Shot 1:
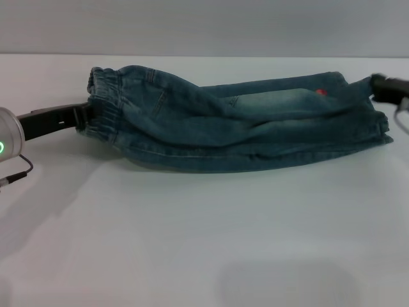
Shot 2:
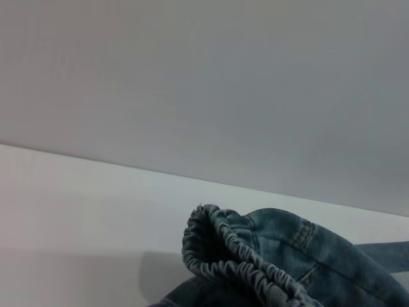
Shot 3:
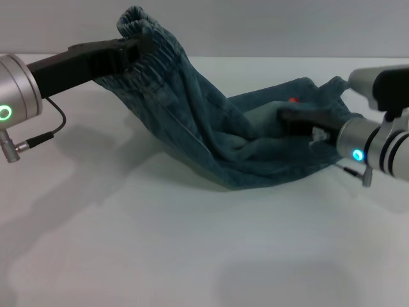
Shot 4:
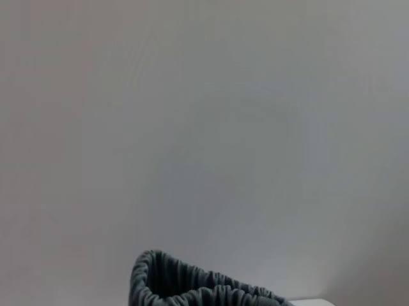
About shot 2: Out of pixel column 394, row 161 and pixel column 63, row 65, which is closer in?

pixel column 63, row 65

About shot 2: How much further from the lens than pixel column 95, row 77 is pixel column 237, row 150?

about 9.2 cm

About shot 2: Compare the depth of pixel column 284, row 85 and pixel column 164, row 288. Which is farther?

pixel column 284, row 85

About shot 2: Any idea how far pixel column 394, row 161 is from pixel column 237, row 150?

about 21.3 cm

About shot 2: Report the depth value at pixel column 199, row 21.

about 32.1 cm

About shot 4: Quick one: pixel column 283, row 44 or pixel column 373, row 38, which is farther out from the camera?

pixel column 373, row 38

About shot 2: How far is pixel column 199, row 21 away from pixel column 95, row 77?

about 10.0 cm

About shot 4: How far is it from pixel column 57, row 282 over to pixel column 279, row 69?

about 34.3 cm

